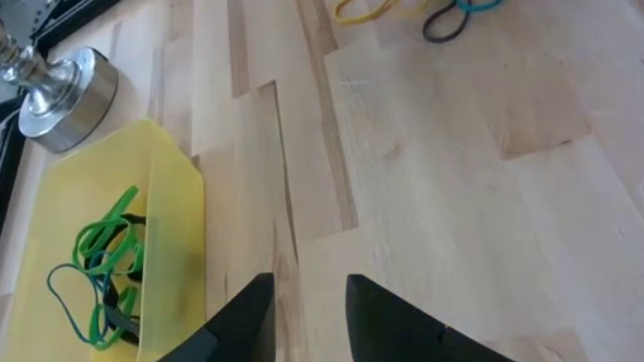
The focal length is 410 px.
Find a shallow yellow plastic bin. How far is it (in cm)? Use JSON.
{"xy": [137, 158], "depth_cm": 33.7}
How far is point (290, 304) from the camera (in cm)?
25.6
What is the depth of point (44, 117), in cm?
45.3
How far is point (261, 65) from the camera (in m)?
0.360
